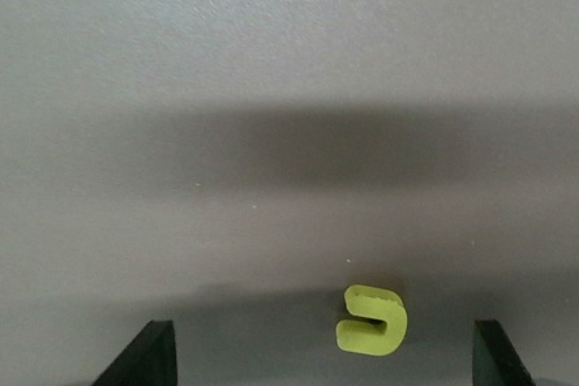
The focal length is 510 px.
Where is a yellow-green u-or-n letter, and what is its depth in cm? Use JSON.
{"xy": [371, 321], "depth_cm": 19.1}
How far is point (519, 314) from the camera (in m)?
0.199
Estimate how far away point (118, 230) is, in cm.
17.6
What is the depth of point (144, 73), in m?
0.167
